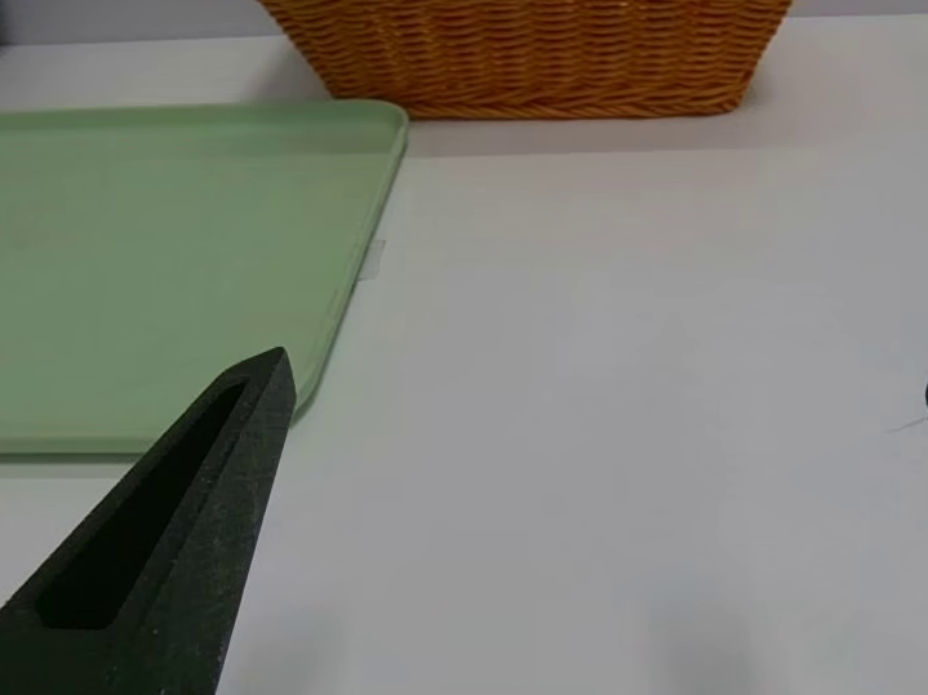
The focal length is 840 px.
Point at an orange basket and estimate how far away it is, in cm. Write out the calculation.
Position in the image: (504, 35)
Endpoints: (283, 29), (776, 29)
Apparent size = 776 - 283 = 493 px
Physical size ≈ 24.5 cm
Distance = focal length · physical size / apparent size = 840 · 24.5 / 493 = 41.7 cm
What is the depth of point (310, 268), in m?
0.35
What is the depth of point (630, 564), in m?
0.23
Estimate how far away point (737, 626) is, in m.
0.22
